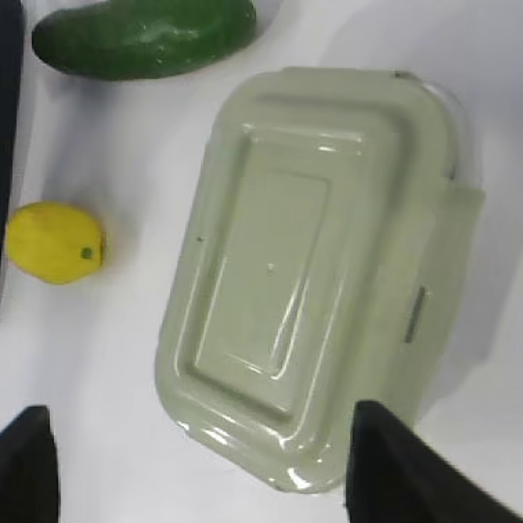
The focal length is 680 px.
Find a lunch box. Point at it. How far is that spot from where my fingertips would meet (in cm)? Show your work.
Where the fingertips would meet: at (197, 449), depth ≈ 12.1 cm
Lunch box: at (312, 271), depth ≈ 23.9 cm
Forward = object depth - fingertip depth = 23.9 - 12.1 = 11.8 cm
Right of the fingertips ≈ 3.9 cm
Down from the fingertips ≈ -3.8 cm
Straight-line distance = √(forward² + right² + down²) = √(11.8² + 3.9² + (-3.8)²) = 13.0 cm
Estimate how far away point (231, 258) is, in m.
0.27
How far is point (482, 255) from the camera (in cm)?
25.4
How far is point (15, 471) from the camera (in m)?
0.10
